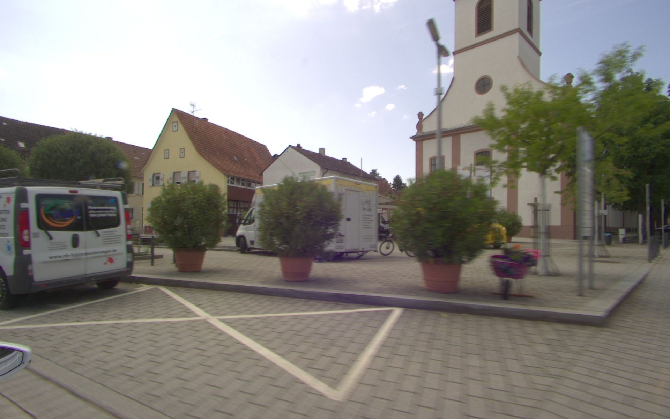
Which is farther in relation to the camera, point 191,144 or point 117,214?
point 191,144

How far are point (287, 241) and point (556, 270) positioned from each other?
26.4 feet

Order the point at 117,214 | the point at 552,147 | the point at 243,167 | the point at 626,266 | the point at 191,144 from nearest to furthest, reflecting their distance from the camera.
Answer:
the point at 117,214
the point at 552,147
the point at 626,266
the point at 191,144
the point at 243,167

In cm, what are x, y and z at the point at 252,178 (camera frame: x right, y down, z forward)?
(-896, -385, 3705)

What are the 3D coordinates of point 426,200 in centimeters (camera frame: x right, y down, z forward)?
(156, -25, 586)

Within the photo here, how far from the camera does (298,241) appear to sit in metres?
6.74

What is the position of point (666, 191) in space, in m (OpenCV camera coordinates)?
(23.55, -1.69, 24.36)

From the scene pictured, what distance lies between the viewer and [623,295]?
6.01m

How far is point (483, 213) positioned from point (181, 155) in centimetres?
3524

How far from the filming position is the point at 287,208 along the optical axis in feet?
21.7

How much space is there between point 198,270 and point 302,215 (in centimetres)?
335

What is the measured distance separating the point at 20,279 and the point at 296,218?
4404 millimetres

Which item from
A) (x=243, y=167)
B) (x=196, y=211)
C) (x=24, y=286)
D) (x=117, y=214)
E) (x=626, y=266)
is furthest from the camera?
(x=243, y=167)

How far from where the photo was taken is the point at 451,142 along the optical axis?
1522 inches

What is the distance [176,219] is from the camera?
8224 millimetres

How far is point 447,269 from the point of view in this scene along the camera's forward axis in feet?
18.8

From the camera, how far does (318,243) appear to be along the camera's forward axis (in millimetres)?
7236

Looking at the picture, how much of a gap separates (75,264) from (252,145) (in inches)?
1682

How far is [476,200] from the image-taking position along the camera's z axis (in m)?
5.96

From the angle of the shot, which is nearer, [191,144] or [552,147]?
[552,147]

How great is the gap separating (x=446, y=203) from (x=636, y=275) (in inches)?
290

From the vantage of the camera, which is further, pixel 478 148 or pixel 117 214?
pixel 478 148

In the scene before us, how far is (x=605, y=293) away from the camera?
243 inches
